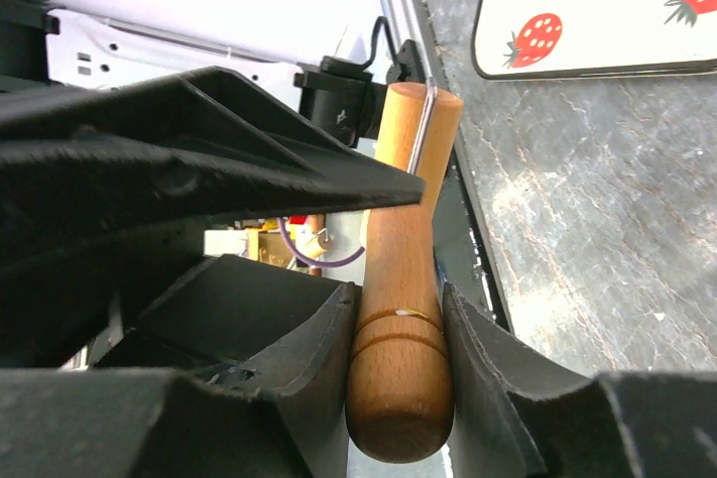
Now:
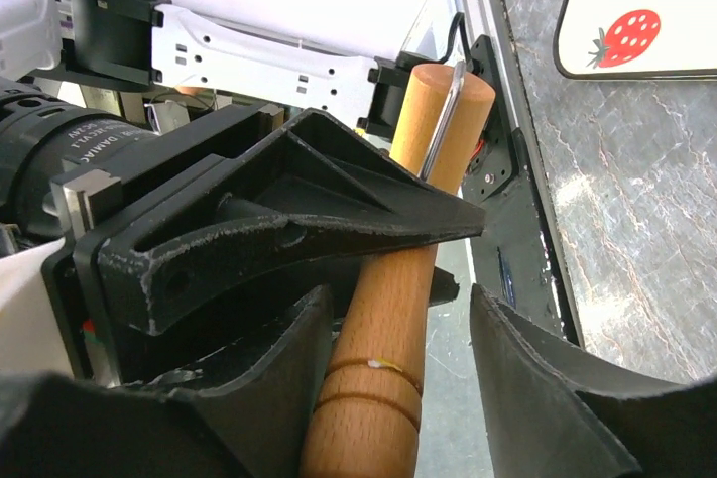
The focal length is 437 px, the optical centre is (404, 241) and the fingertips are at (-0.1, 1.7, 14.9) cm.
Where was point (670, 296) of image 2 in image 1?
[585, 282]
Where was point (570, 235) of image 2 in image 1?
[496, 230]
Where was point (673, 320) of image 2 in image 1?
[589, 304]
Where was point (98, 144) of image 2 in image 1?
out of view
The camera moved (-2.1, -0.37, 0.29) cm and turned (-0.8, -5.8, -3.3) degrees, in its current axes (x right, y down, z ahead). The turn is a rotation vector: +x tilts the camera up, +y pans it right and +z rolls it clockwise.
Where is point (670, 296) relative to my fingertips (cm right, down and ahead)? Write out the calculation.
Match in image 1: (585, 282)
Lens distortion: small
Corrected for the turn = (585, 282) rotated by (0.8, 5.8, 3.3) degrees = (636, 290)
Shift in x = 636 - 670 = -34 px
Pixels from centre = 636 - 404 = 232 px
Depth = (focal length * move right - pixels from centre * move ahead) / shift = (437 * (-2.1) - 232 * 0.29) / (-34) = (-917.7 - 67.28) / (-34) = -984.98 / (-34) = 29.0 cm
Right of the camera ≈ 17.8 cm
Down from the camera ≈ 3.7 cm
From the fingertips = (right, down, depth) - fingertips = (17.8, 3.7, 29.0) - (-0.1, 1.7, 14.9) = (17.9, 2.0, 14.1) cm
Between the fingers? no
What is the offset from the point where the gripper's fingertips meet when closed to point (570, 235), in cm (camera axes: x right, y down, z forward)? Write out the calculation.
Match in image 1: (496, 230)
Lens distortion: small
Corrected for the turn = (496, 230) rotated by (0.8, 5.8, 3.3) degrees = (544, 230)
Shift in x = 544 - 570 = -26 px
Pixels from centre = 544 - 404 = 140 px
Depth = (focal length * move right - pixels from centre * move ahead) / shift = (437 * (-2.1) - 140 * 0.29) / (-26) = (-917.7 - 40.6) / (-26) = -958.3 / (-26) = 36.9 cm
Right of the camera = (x - centre x) * depth / focal length = (570 - 404) * 36.9 / 437 = 14.0 cm
Down from the camera = (y - centre y) * depth / focal length = (235 - 241) * 36.9 / 437 = -0.5 cm
From the fingertips = (right, down, depth) - fingertips = (14.0, -0.5, 36.9) - (-0.1, 1.7, 14.9) = (14.1, -2.2, 22.0) cm
Between the fingers? no
